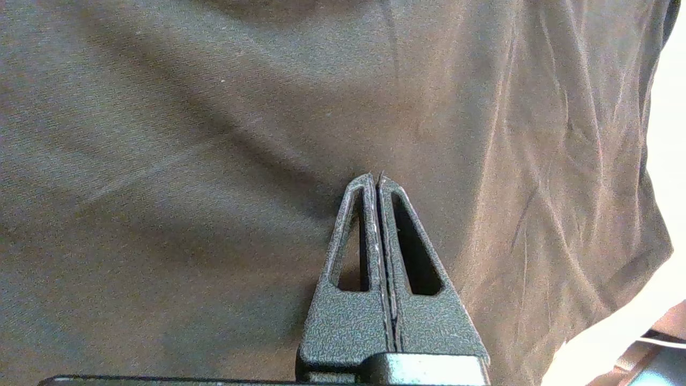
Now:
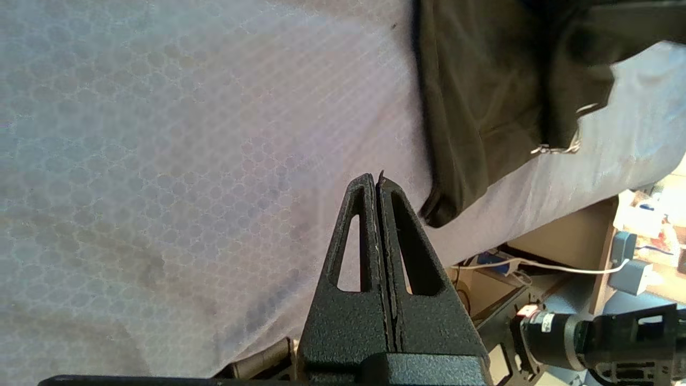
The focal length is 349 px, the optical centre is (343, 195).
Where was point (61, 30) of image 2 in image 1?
out of view
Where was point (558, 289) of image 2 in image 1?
[650, 362]
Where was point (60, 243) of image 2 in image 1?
out of view
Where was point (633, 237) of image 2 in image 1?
out of view
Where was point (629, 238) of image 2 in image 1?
out of view
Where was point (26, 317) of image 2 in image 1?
out of view
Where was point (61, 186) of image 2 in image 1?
out of view
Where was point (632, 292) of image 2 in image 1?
out of view
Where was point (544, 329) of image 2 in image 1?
out of view
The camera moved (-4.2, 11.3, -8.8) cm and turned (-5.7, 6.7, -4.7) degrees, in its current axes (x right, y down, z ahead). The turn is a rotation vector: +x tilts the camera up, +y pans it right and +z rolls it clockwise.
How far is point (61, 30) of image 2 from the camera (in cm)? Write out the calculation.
Same point in image 1: out of view, so can't triangulate
Estimated depth ≈ 13.3 cm
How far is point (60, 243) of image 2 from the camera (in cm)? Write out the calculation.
Same point in image 1: out of view, so can't triangulate
Estimated depth ≈ 14.7 cm
